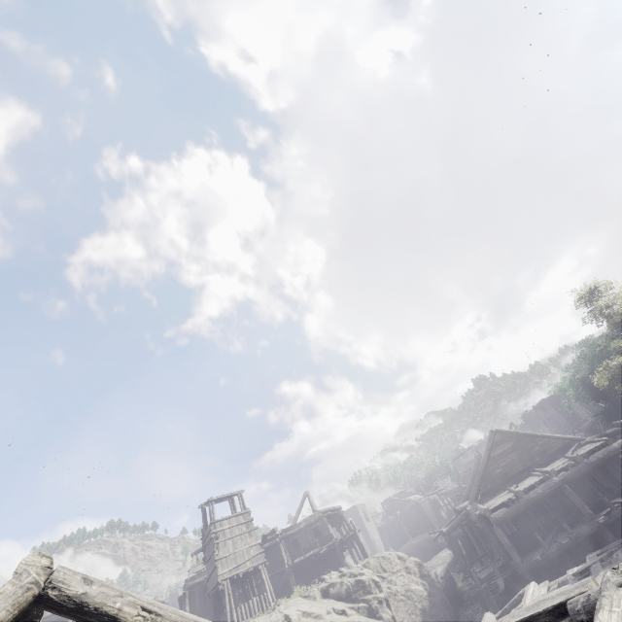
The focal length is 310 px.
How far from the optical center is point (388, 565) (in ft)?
75.4

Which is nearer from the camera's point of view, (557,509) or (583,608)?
(583,608)

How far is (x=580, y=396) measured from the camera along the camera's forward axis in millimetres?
28922

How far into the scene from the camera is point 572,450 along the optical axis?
65.2ft

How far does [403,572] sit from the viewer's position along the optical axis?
22312 mm

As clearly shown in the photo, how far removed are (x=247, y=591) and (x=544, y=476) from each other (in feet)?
85.8

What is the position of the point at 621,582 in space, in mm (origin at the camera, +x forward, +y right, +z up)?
(3244, 3239, -2834)

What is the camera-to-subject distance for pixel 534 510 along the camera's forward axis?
19.1 meters

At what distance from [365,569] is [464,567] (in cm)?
707

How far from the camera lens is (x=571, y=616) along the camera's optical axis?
3.38 metres

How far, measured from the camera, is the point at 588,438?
2047cm

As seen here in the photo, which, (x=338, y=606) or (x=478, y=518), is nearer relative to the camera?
(x=338, y=606)

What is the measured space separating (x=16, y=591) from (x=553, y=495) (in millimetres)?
25316

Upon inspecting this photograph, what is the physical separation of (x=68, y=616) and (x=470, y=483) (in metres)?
32.3

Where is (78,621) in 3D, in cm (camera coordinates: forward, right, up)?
(422, -316, -421)

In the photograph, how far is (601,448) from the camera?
20.0m

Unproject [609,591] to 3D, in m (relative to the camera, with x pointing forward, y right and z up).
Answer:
(3.18, 3.06, -2.87)

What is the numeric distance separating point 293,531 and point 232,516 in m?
9.88

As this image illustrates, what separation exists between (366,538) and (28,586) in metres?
85.8

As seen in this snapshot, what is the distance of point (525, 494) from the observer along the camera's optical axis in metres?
18.4

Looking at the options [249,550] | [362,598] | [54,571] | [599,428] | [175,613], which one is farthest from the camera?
[599,428]

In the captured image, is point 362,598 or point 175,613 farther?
point 362,598

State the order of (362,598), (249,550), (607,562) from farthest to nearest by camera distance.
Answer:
(249,550) > (362,598) > (607,562)
